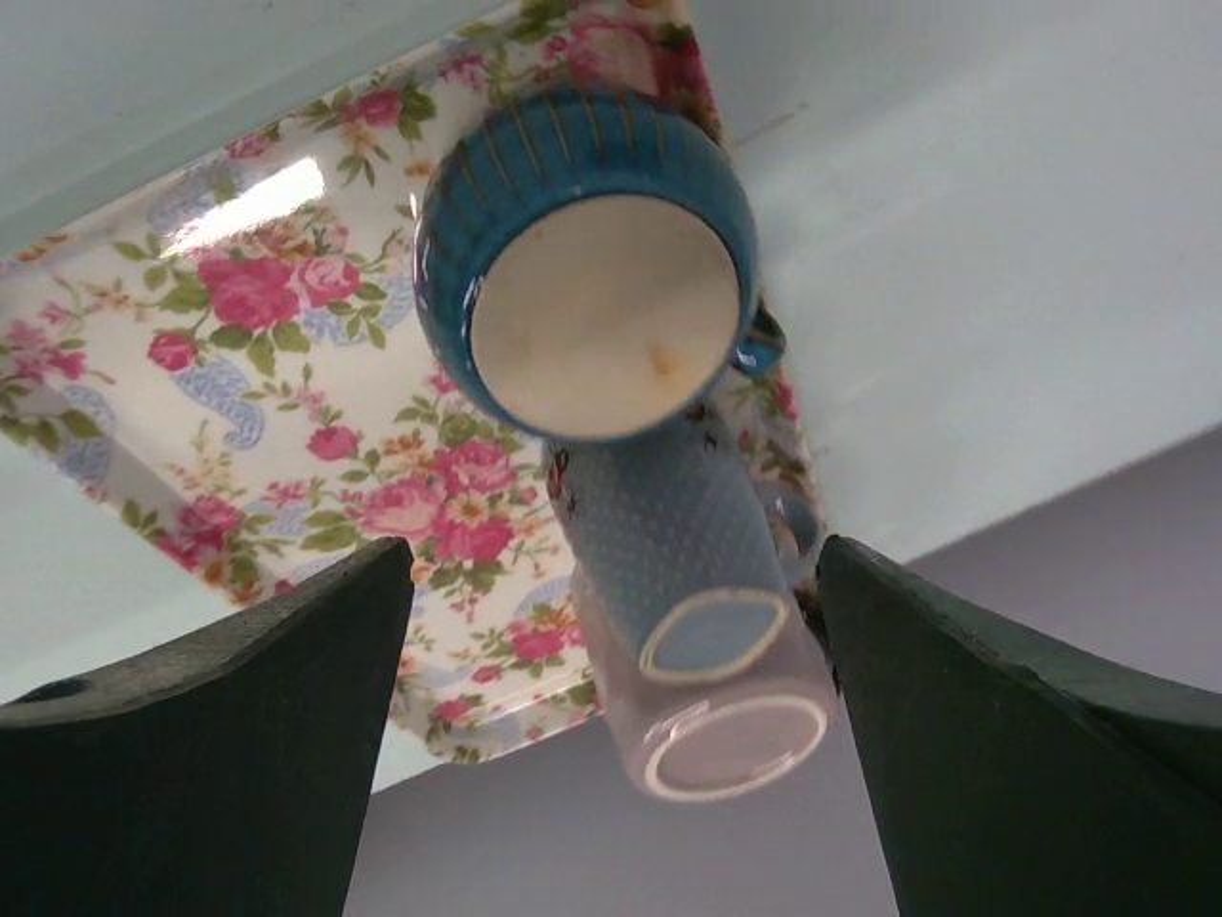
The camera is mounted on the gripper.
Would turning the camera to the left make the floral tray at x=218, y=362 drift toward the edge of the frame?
no
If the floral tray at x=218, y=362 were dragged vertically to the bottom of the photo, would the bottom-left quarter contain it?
yes
